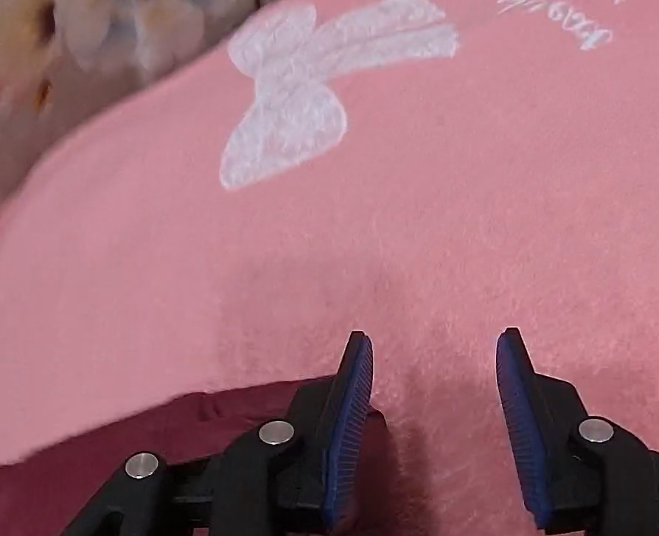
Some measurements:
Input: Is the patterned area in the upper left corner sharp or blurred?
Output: Blurred
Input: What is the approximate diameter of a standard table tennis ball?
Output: A standard table tennis ball is approximately 40 millimetres in diameter.
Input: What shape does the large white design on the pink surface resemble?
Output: A butterfly or bow
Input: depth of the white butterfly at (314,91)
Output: 346 mm
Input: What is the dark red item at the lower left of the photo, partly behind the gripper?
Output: A piece of cloth
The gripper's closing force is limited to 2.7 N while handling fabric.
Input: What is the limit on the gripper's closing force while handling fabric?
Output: The closing force is limited to 2.7 N.
